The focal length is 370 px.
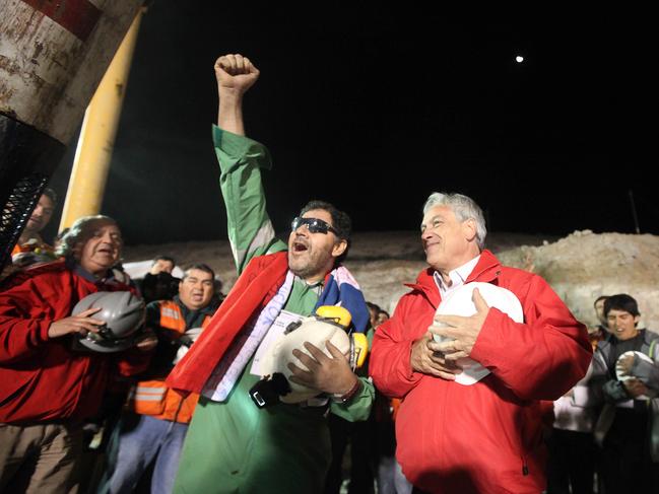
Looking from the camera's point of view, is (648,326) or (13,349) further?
(648,326)

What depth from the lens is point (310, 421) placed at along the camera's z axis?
2.11 metres

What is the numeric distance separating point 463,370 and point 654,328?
9114 mm

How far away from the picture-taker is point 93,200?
6.47 m

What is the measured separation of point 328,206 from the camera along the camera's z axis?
2.65 m

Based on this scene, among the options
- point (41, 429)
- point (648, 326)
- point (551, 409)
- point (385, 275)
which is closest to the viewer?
point (41, 429)

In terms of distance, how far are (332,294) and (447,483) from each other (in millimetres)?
1161

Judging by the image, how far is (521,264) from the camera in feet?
37.3

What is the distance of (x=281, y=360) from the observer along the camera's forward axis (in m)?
1.90

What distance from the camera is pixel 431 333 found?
169 centimetres

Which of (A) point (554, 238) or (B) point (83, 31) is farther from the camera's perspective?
(A) point (554, 238)

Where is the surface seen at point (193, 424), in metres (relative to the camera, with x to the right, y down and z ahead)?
(-0.79, 1.04, 2.16)

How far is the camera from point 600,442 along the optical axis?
4145mm

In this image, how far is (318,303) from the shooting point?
235cm

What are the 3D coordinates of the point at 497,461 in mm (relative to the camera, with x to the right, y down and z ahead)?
(692, 885, 1528)

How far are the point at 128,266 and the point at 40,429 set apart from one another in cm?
475

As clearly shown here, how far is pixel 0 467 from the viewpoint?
2350mm

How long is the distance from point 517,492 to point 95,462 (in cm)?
468

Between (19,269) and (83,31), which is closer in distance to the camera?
(83,31)

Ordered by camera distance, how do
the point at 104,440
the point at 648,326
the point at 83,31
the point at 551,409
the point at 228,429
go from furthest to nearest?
the point at 648,326 → the point at 104,440 → the point at 551,409 → the point at 228,429 → the point at 83,31

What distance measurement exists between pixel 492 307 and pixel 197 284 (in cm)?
353

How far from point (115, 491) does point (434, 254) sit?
11.1 ft

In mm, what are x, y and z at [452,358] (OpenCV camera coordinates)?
(526, 478, 1583)
